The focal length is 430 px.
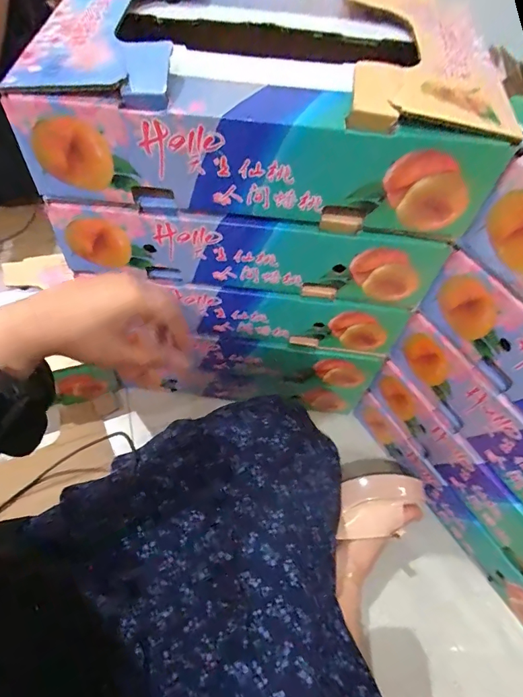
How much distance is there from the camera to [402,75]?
0.359 meters

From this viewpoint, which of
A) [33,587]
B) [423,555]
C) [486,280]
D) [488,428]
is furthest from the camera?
[423,555]

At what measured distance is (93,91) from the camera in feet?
1.079

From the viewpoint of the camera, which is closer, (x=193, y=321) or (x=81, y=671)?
(x=81, y=671)

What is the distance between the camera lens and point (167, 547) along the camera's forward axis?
0.398m

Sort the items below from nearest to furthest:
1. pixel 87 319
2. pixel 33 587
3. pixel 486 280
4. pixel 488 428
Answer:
pixel 87 319 → pixel 33 587 → pixel 486 280 → pixel 488 428

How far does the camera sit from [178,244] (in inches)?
17.37

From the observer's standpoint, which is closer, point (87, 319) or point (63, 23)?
point (87, 319)

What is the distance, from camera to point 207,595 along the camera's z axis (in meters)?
0.371

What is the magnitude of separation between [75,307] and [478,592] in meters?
0.640

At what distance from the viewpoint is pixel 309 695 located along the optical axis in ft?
1.118

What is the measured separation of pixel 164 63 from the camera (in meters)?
0.342

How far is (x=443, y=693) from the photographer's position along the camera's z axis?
0.501 metres

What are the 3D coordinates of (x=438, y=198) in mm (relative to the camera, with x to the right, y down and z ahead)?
(148, -125, 385)

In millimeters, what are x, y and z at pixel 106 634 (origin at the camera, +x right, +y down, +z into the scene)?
(-138, 254, 346)

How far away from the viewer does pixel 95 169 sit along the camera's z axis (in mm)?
375

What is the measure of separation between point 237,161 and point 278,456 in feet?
0.949

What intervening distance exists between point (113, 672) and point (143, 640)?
0.032 m

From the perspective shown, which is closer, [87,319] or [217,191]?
[87,319]

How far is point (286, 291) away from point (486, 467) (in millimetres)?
309

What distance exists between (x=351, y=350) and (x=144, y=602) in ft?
1.251

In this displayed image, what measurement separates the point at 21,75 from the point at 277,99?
0.197 m

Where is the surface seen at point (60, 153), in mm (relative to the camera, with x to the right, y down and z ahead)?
(-171, -163, 365)
